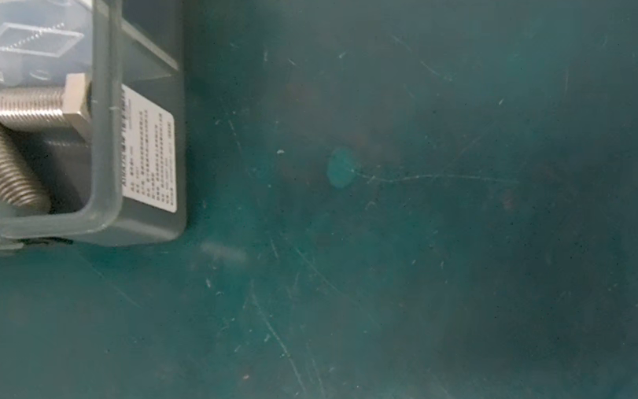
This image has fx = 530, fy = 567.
**Question:** What's the camera's distance to point <173, 176> (m)? No need to be exact. Reply in plain English.
**Answer:** The camera is 0.23 meters from point <173, 176>.

**Question:** What depth would a depth sensor at the camera report for point <532, 142> (m)? No need to be exact. Reply in plain English.
**Answer:** Approximately 0.19 meters.

**Question:** I'm trying to tell which is farther from the camera, point <608, 381> or point <371, 319>. Reply in plain English.
**Answer:** It would be point <371, 319>.

**Question:** Along the viewing direction, how far away is point <212, 8> (m)? No need to be exact. Reply in plain English.
**Answer:** The camera is 0.26 meters from point <212, 8>.

